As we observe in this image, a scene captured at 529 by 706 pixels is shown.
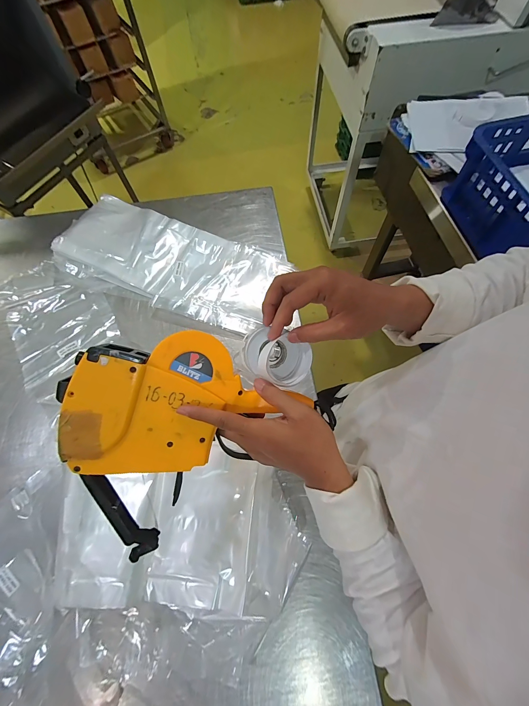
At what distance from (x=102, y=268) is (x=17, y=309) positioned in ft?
0.679

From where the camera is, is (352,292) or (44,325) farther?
(44,325)

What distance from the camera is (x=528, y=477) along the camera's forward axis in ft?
0.557

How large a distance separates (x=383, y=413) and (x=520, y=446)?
172 millimetres

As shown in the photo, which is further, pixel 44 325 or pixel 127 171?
pixel 127 171

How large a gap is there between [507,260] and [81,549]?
699 millimetres

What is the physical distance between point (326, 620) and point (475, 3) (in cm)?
154.4

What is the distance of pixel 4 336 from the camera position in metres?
0.624

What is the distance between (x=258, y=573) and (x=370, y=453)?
0.258 meters

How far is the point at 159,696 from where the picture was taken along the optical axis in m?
0.389

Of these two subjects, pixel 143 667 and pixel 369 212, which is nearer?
pixel 143 667

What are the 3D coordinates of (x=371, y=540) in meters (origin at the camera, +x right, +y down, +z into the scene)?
(0.105, 0.185, 0.277)

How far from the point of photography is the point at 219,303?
62.4cm

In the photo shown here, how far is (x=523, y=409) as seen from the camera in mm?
192

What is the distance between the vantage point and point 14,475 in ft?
1.671

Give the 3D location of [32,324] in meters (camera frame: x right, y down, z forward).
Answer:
(-0.515, -0.064, 0.623)

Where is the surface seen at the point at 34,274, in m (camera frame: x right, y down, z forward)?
(-0.542, -0.185, 0.661)

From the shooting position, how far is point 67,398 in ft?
0.860

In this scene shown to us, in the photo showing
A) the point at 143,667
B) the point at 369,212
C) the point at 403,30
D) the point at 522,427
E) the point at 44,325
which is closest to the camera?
the point at 522,427

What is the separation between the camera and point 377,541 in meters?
0.277

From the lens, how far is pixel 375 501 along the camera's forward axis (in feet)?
0.951

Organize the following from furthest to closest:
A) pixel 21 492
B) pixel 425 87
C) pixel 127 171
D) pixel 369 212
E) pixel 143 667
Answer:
pixel 127 171 → pixel 369 212 → pixel 425 87 → pixel 21 492 → pixel 143 667

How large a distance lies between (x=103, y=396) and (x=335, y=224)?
5.223 ft
